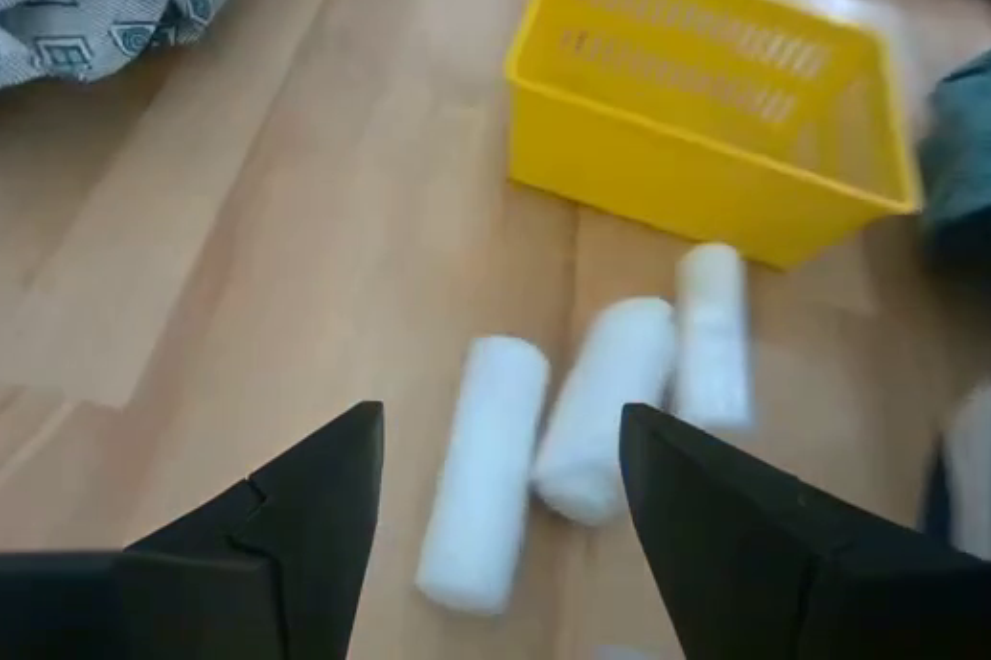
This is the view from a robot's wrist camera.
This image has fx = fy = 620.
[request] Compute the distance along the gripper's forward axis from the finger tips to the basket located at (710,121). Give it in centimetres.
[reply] The basket located at (710,121) is 22.0 centimetres ahead.
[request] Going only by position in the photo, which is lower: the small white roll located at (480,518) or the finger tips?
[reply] The small white roll located at (480,518) is lower in the photo.
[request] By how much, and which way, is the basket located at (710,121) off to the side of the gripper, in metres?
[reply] Maybe 0.113 metres right.
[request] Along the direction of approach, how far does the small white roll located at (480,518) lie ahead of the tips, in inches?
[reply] Around 1.8 inches forward.
